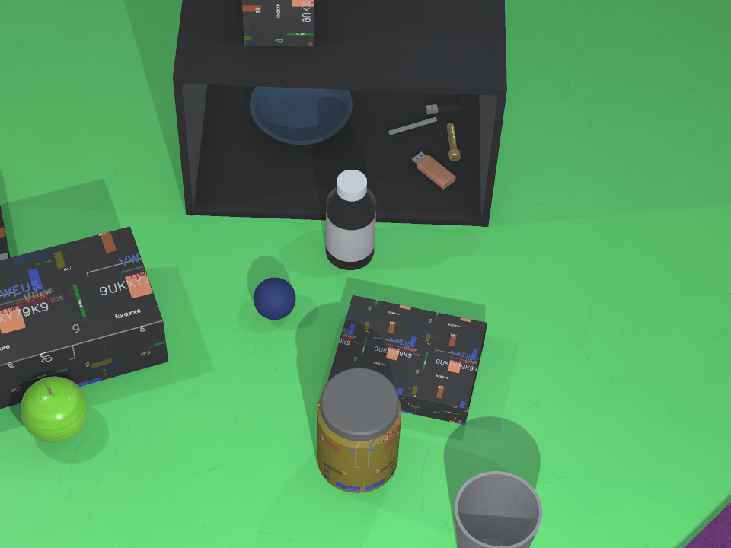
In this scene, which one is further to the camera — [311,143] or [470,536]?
[311,143]

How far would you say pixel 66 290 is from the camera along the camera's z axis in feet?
5.438

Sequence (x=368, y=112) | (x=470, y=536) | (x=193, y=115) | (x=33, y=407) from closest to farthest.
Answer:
1. (x=470, y=536)
2. (x=33, y=407)
3. (x=193, y=115)
4. (x=368, y=112)

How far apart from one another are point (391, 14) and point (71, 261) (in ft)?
1.301

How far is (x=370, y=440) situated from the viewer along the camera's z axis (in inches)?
60.79

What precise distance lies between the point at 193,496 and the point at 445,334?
29.3 centimetres

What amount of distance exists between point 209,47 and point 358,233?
0.237 meters

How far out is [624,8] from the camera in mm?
2001

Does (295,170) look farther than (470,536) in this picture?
Yes

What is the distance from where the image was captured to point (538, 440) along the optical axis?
5.439ft

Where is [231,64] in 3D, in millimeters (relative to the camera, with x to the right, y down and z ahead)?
(-129, -201, 1645)

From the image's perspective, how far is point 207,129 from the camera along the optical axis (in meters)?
1.866

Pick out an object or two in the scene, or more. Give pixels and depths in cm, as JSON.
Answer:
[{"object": "jar", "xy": [358, 430], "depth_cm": 153.2}]

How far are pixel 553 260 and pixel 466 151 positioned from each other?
16.5 cm

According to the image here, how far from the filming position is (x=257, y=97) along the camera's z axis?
73.65 inches

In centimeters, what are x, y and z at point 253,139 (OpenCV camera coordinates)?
(-12.1, -14.6, 185.9)

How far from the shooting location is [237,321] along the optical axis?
173.0 centimetres

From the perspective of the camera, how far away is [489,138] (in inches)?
67.73
